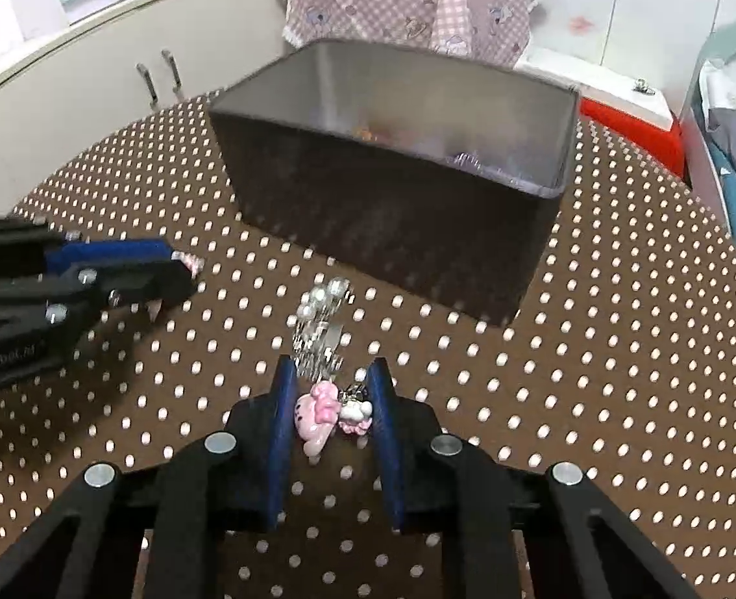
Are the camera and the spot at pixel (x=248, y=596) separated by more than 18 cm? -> no
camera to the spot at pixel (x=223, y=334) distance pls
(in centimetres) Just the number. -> 15.7
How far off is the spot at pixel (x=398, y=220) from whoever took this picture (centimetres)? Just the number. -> 14.0
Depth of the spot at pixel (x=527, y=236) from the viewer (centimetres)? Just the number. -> 11.7
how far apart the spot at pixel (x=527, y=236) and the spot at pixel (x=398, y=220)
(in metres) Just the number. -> 0.046
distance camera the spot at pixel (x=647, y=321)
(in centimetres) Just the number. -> 15.4
